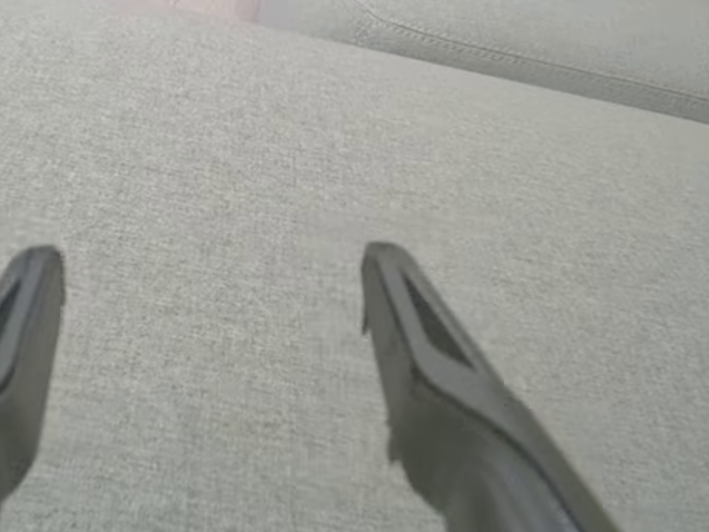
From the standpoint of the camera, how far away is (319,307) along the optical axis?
239 millimetres

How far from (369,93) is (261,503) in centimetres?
24.0

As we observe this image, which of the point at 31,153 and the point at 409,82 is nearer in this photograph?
the point at 31,153

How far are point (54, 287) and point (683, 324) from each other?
9.77 inches

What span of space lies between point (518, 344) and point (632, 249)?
9.1 centimetres

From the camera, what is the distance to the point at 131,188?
255 millimetres

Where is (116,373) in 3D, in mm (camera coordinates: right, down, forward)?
(-64, 29, 198)

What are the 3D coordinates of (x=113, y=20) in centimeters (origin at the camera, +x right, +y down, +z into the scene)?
(-12.6, -13.0, 37.6)

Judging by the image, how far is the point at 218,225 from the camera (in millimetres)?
254

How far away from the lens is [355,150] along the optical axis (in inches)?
12.55

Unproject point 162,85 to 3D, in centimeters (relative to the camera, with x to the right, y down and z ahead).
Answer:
(-8.4, -7.9, 31.8)

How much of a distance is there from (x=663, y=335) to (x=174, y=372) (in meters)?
0.171

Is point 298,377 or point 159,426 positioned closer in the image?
point 159,426

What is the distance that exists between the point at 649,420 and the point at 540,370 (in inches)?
1.33

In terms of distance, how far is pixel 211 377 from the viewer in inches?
8.16

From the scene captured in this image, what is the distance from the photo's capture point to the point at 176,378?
20.3cm

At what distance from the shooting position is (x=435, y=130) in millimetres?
359

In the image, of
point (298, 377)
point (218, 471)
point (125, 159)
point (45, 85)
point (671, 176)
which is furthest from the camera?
point (671, 176)

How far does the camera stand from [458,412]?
0.272 ft

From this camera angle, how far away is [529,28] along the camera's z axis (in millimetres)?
650

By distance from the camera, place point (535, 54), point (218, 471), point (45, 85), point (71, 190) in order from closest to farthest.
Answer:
point (218, 471), point (71, 190), point (45, 85), point (535, 54)

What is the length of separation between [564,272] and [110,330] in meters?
0.167
